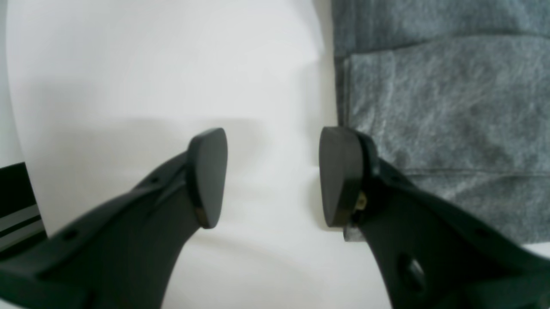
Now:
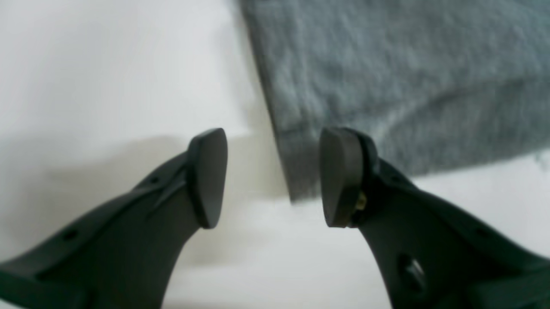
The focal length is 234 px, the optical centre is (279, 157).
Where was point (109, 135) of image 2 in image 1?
[240, 180]
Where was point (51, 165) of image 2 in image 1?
hidden
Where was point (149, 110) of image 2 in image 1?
[283, 166]
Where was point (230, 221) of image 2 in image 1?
[343, 271]
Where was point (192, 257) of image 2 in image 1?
[300, 292]
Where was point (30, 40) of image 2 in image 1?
[178, 90]
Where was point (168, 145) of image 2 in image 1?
[295, 198]
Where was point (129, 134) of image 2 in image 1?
[260, 182]
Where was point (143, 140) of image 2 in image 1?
[272, 190]
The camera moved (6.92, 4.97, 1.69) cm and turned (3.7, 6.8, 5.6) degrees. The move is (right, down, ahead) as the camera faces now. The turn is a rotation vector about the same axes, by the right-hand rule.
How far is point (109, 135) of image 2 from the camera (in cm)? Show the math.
In image 1: (240, 180)
Lens distortion: small
Corrected for the turn = (240, 180) rotated by (-3.7, -6.8, -5.6) degrees = (214, 201)
Shift in x = 214 - 109 = 105 px
Pixels from centre = 214 - 279 = -65 px
Depth = (focal length * move right - pixels from centre * move ahead) / shift = (234 * 6.92 - (-65) * 1.69) / 105 = (1619.28 - (-109.85)) / 105 = 1729.13 / 105 = 16.5 cm
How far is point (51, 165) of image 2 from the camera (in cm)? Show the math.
In image 1: hidden, so can't triangulate
Depth by eye ~ 17.7 cm
